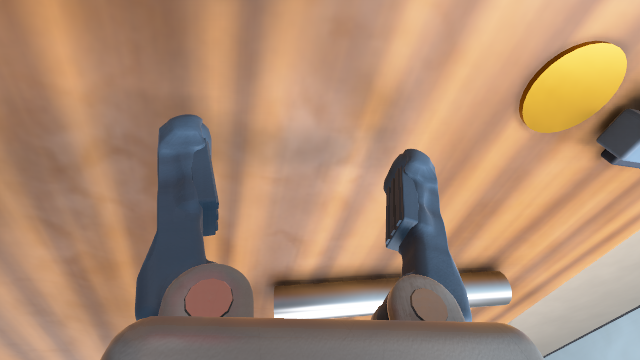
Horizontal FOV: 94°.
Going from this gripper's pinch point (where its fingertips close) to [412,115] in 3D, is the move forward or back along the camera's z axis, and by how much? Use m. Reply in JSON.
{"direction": "forward", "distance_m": 0.022}

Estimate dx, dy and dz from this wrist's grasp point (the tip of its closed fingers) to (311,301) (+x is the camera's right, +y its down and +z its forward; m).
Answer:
(0.000, 0.099, 0.098)

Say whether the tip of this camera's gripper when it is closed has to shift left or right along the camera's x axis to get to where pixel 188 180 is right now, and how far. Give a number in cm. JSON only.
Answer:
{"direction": "left", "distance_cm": 3.2}

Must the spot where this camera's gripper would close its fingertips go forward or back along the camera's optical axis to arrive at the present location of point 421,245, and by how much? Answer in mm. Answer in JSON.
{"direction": "back", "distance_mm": 32}

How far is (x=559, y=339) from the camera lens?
275.1 centimetres

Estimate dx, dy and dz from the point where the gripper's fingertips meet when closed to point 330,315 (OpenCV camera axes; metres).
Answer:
(0.014, 0.110, 0.100)

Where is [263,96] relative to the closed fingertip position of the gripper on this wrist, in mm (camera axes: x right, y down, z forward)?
(-19, -26, 9)

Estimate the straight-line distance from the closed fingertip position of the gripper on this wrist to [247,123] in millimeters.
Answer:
36

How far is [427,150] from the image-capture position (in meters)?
0.160

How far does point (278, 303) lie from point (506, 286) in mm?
173

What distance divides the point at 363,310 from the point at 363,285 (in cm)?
1.7

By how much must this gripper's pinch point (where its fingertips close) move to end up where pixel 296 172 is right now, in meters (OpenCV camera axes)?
(-0.007, 0.006, 0.040)

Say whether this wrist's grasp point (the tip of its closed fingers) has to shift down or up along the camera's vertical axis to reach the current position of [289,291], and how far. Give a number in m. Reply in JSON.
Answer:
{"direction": "down", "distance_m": 0.093}

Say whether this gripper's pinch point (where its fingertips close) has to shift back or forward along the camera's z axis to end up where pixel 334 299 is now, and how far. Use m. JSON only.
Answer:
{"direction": "forward", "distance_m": 0.099}

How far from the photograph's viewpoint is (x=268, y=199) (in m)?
0.174

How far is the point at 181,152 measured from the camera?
3.70 inches

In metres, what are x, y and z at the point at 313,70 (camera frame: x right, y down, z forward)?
(-0.003, -0.046, 0.126)

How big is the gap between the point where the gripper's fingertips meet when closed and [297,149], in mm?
31

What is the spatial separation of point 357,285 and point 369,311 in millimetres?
20

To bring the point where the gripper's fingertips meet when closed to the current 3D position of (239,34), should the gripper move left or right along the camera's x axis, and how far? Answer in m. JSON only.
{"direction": "left", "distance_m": 0.025}
